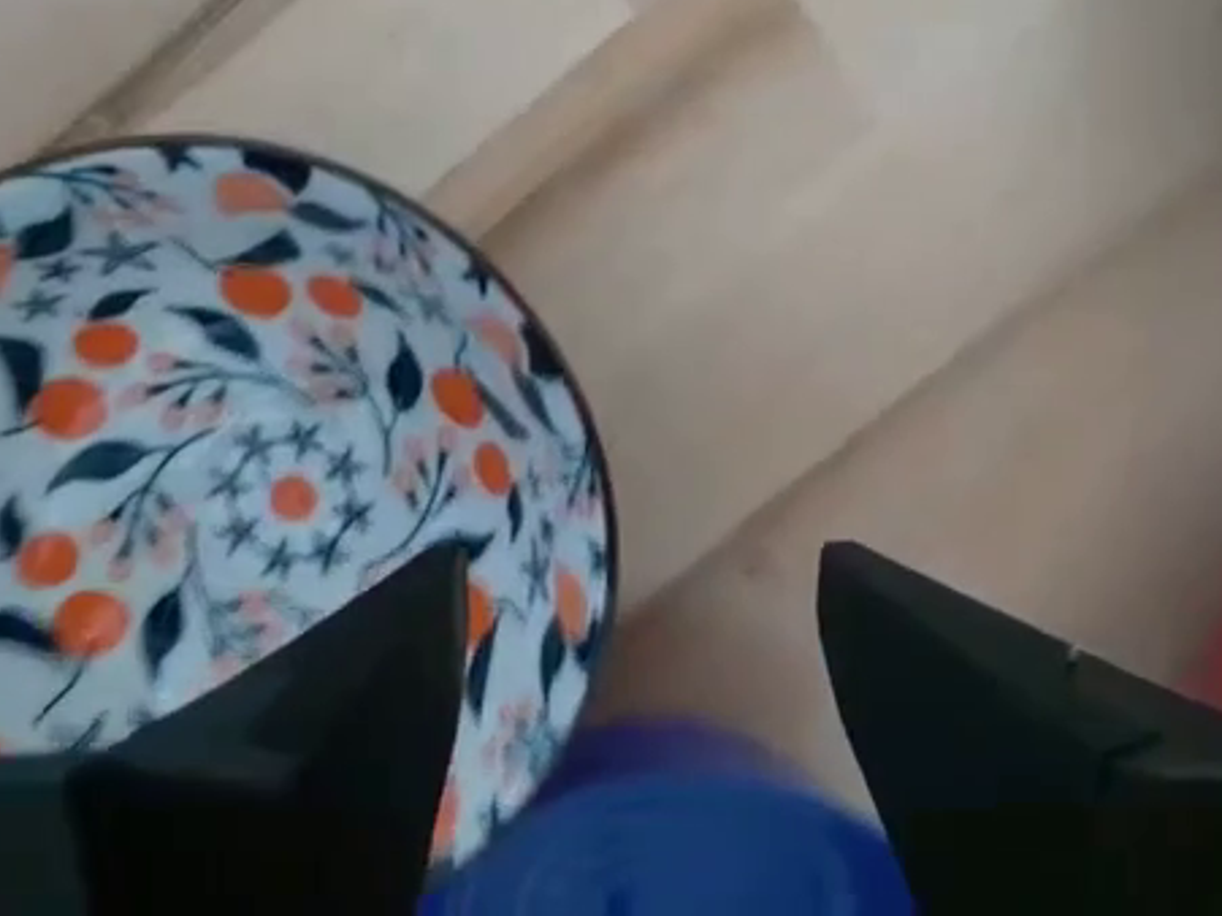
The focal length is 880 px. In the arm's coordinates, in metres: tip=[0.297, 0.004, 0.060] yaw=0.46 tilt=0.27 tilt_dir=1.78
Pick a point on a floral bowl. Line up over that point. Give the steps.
Floral bowl: at (185, 456)
Where the gripper would land: (632, 557)
Error right in the image ≈ -0.079 m
Error up in the image ≈ 0.011 m
Image right, in the arm's axes = (cos(yaw), sin(yaw)) = (cos(0.46), sin(0.46)) = (0.896, 0.444)
Image up, in the arm's axes = (-sin(yaw), cos(yaw)) = (-0.444, 0.896)
Move = error right × image right + error up × image up = -0.079 × (0.896, 0.444) + 0.011 × (-0.444, 0.896) = (-0.076, -0.025) m
Goal = tip + move = (0.297, 0.004) + (-0.076, -0.025) = (0.221, -0.021) m
Distance to move = √((-0.076)² + (-0.025)²) = 0.080 m
Lined up before the move (within 0.02 m)? 0.080 ≥ 0.02, so no
